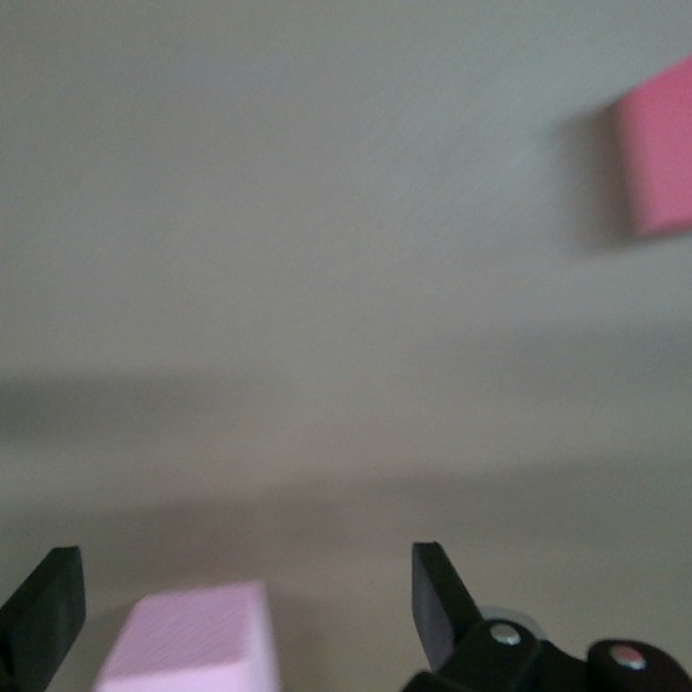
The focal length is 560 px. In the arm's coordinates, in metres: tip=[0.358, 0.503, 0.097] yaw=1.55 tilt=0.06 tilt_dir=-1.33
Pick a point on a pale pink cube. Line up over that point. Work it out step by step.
Pale pink cube: at (193, 637)
Spot straight below the gripper: (274, 452)
Gap right in the image ≈ -0.028 m
Gap up in the image ≈ -0.058 m
Image right, in the arm's axes = (cos(yaw), sin(yaw)) = (cos(1.55), sin(1.55)) = (0.021, 1.000)
Image up, in the arm's axes = (-sin(yaw), cos(yaw)) = (-1.000, 0.021)
Move = gap right × image right + gap up × image up = -0.028 × (0.021, 1.000) + (-0.058) × (-1.000, 0.021) = (0.057, -0.029) m
Goal = tip + move = (0.358, 0.503) + (0.057, -0.029) = (0.415, 0.474) m
Distance to move = √(0.057² + (-0.029)²) = 0.064 m
Lined up before moving (within 0.02 m)? 0.064 ≥ 0.02, so no
